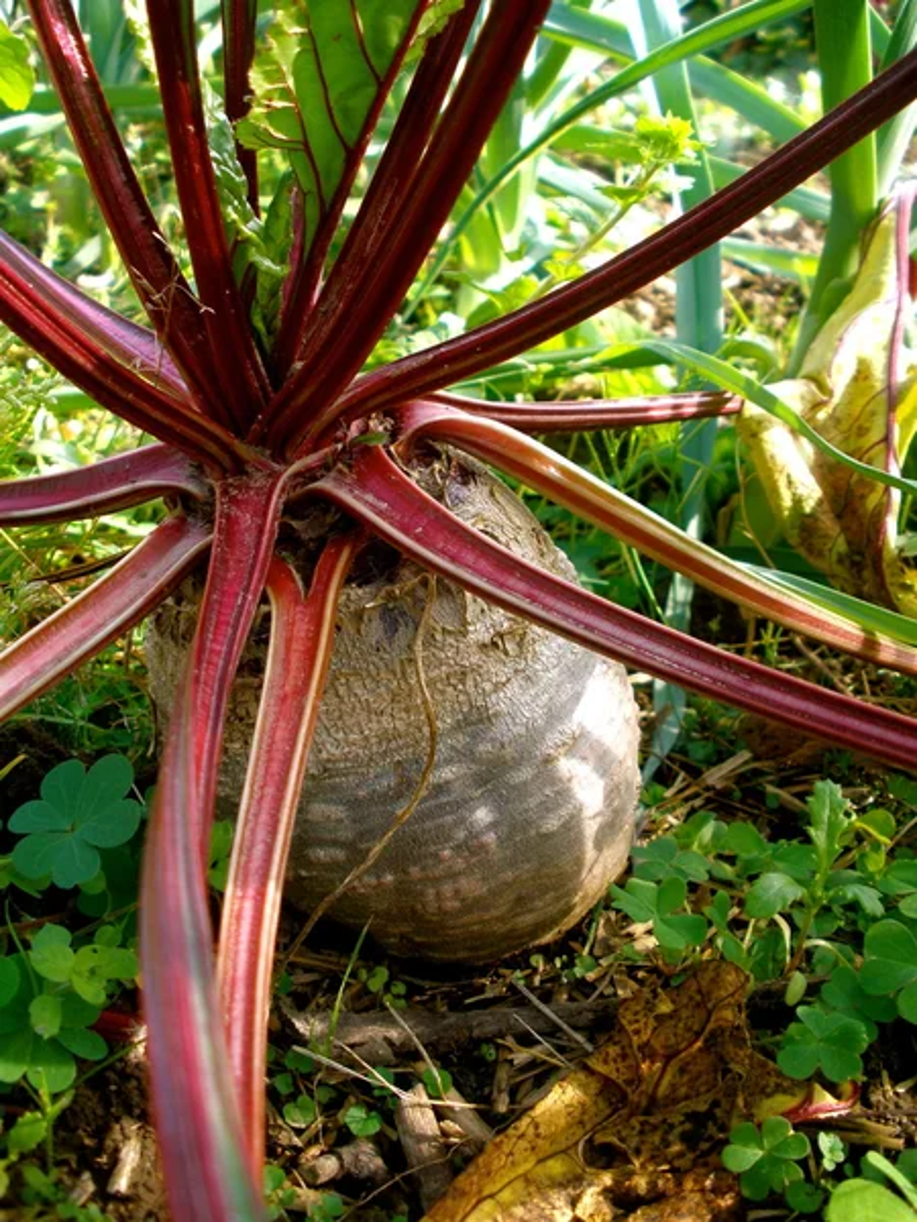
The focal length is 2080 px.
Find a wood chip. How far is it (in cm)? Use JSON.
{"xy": [424, 1145], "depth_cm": 43.0}
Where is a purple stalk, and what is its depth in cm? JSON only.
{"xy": [184, 884], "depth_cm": 34.6}
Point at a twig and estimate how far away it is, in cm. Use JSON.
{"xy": [439, 1027], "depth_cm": 45.4}
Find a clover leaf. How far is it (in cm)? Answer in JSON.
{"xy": [76, 821], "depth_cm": 44.1}
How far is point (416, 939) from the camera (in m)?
0.452
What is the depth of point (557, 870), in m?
0.449
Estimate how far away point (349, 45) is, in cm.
39.5
